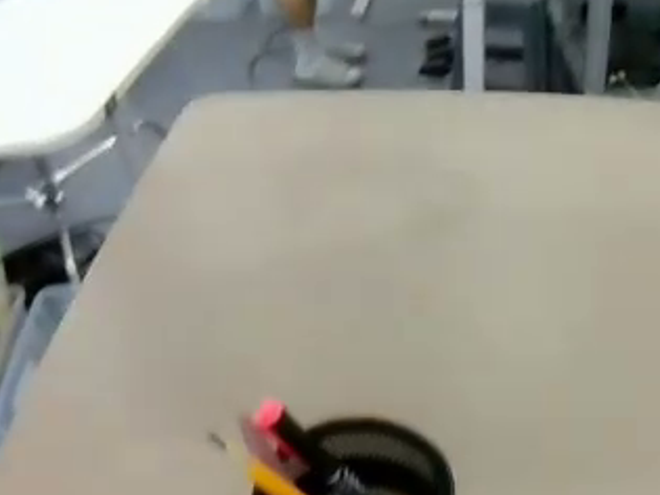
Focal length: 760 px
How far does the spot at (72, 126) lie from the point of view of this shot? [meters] 0.8 meters
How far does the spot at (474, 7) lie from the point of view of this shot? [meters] 2.2 meters
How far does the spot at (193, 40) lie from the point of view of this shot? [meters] 3.4 meters
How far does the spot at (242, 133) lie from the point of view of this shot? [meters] 0.7 meters
